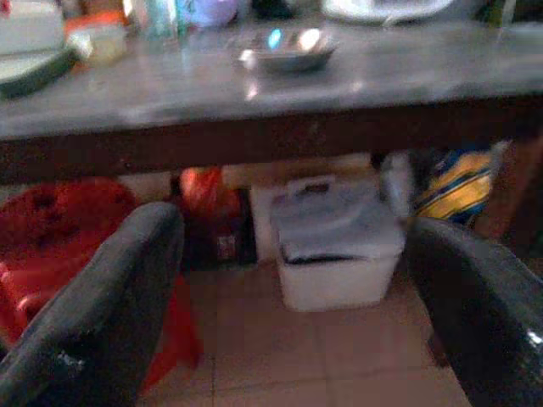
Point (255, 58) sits 16 inches from the camera.
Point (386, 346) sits 36 inches from the camera.
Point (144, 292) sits 3 inches from the camera.
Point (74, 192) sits 28 inches from the camera.
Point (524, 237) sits 22 inches from the camera.
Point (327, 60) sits 17 inches from the camera.
